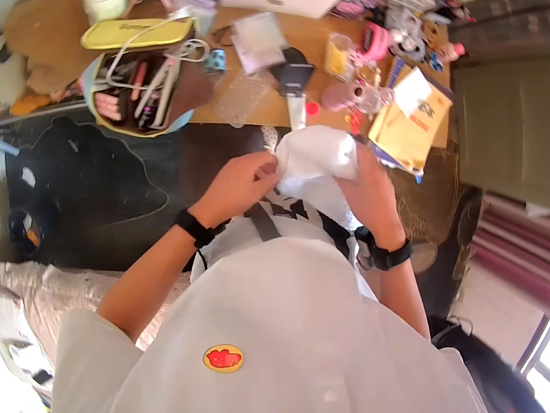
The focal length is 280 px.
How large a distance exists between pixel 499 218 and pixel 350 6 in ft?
5.783

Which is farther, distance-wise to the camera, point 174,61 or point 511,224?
point 511,224

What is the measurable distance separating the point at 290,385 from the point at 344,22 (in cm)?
73.0

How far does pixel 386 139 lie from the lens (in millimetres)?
681

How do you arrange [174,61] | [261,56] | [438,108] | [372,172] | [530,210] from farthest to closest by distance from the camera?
[530,210], [438,108], [261,56], [174,61], [372,172]

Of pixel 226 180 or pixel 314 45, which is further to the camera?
pixel 314 45

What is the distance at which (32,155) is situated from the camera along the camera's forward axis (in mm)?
1054

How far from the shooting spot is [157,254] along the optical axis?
1.182ft

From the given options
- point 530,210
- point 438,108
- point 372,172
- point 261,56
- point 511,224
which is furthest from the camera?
point 511,224

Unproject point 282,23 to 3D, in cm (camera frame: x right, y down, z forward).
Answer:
(1.9, -42.7, 54.9)

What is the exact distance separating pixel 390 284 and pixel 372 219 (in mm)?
104

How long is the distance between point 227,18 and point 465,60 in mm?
1589

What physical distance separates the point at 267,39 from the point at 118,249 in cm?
127.8

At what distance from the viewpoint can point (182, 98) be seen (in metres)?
0.497

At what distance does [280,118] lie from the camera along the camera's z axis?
62.8cm

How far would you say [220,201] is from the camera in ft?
1.296

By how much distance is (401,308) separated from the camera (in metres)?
0.379

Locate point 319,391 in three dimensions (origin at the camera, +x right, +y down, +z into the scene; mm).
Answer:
(33, 139, 173)

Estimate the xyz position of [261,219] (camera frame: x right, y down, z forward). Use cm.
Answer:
(-2.3, 2.3, 48.3)

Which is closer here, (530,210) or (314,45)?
(314,45)

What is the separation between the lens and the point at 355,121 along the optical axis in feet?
2.209

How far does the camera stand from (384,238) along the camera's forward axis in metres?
0.383

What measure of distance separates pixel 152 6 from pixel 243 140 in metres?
0.497
